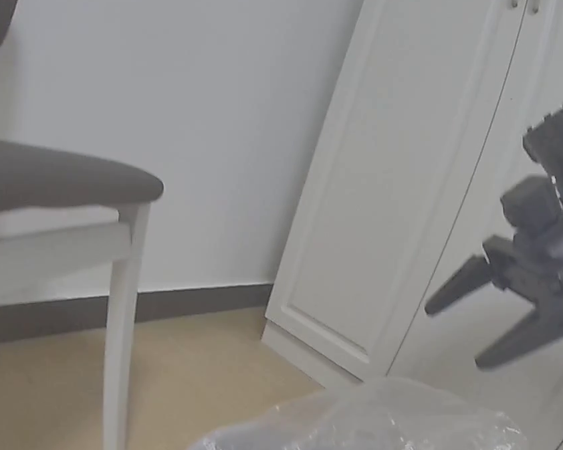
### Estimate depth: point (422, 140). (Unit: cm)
74.2 cm

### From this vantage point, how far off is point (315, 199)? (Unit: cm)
90.6 cm

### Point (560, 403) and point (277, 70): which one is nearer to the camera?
point (560, 403)

